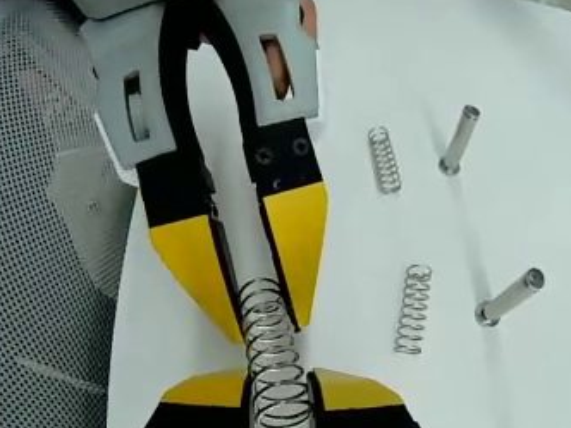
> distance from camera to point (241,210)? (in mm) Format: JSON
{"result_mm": 251}
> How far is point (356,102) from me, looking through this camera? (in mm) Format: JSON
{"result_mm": 318}
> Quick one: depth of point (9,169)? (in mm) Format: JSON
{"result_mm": 177}
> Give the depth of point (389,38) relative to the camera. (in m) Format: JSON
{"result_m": 0.390}
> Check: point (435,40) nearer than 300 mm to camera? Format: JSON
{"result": false}
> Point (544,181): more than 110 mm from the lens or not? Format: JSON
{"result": true}
